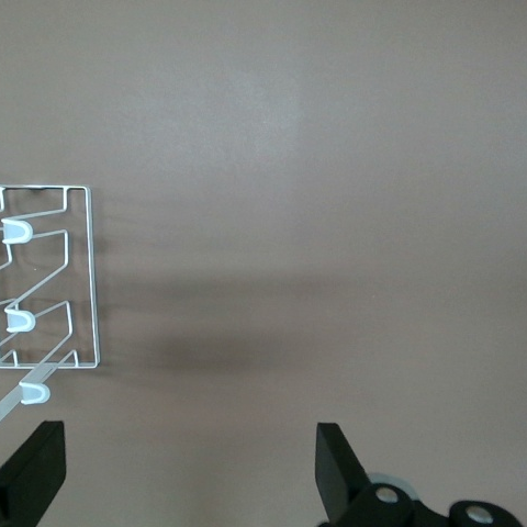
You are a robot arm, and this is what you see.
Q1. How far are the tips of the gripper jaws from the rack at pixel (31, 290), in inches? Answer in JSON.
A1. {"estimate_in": 15.5}

